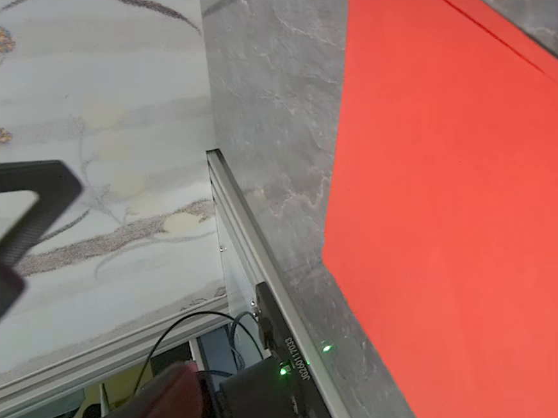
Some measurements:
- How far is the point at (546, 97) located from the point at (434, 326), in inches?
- 5 in
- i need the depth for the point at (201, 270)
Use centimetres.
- 79 cm
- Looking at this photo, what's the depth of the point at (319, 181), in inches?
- 11 in
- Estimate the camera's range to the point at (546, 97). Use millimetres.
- 102 mm
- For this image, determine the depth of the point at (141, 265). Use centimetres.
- 74 cm
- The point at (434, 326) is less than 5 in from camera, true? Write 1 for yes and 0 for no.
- 0
